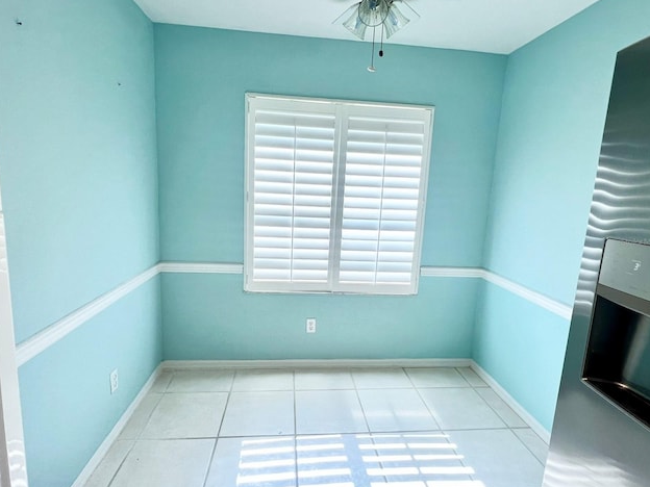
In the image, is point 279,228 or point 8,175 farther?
point 279,228

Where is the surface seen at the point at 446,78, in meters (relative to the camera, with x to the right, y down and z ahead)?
(0.88, -1.20, 2.38)

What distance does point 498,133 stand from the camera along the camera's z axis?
247cm

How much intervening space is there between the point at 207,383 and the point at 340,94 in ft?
7.44

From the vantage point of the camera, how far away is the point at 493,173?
2517 mm

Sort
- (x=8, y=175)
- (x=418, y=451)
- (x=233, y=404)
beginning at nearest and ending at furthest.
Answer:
(x=8, y=175), (x=418, y=451), (x=233, y=404)

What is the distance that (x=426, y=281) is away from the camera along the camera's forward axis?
2606 mm

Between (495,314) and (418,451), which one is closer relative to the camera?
(418,451)

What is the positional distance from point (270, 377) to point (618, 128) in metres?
2.41

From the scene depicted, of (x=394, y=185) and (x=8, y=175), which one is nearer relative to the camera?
(x=8, y=175)

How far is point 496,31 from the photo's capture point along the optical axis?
2.06 metres

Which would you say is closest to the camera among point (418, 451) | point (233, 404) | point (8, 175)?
point (8, 175)

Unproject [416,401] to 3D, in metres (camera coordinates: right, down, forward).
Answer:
(0.63, 1.08, 2.27)

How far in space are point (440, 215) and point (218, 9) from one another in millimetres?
1998

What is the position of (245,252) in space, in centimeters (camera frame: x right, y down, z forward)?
(-58, 6, 243)

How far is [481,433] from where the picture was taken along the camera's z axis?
1983 millimetres

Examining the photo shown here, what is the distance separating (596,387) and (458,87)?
212 centimetres

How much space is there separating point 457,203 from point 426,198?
258 mm

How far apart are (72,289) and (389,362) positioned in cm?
219

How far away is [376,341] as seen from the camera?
2.66 meters

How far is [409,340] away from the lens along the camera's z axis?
268 centimetres

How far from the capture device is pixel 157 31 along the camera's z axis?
7.06ft

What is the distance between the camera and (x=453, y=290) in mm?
2642
